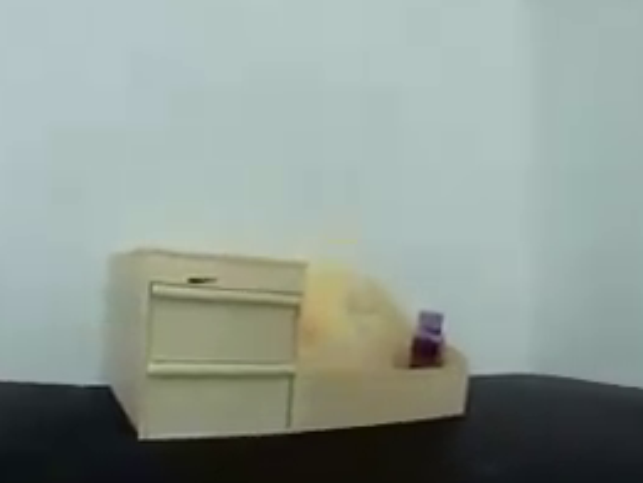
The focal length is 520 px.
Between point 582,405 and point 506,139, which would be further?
point 506,139

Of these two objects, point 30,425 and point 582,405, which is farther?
point 582,405

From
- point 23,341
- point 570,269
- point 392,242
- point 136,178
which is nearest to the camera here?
point 23,341

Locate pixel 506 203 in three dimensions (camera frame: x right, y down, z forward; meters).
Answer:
(0.328, -0.072, 0.889)

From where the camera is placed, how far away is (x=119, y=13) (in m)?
0.560

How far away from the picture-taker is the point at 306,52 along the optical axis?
2.264 feet

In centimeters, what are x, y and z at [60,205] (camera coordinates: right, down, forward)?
(-28.8, -4.4, 52.6)

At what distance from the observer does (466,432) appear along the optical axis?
45.9cm

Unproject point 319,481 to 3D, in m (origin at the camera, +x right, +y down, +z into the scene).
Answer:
(-0.002, 0.156, 0.315)

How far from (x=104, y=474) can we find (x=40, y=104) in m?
0.420

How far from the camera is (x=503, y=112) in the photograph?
0.899 m

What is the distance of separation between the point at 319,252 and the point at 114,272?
10.85 inches

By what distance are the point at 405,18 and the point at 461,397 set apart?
58.7 centimetres

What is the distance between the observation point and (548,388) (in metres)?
0.729

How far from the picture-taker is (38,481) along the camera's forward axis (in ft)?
0.820

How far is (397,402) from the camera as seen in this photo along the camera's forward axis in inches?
19.21

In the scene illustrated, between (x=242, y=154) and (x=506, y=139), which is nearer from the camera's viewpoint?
(x=242, y=154)

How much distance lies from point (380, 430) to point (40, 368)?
37.2 cm

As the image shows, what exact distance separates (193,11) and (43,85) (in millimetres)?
211

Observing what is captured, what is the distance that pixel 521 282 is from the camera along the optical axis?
2.971ft

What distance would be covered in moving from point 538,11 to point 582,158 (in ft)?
1.119

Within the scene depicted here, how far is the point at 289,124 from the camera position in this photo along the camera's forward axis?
673mm

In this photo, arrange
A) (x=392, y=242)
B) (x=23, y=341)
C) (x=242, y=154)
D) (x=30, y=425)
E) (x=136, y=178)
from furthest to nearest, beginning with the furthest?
1. (x=392, y=242)
2. (x=242, y=154)
3. (x=136, y=178)
4. (x=23, y=341)
5. (x=30, y=425)
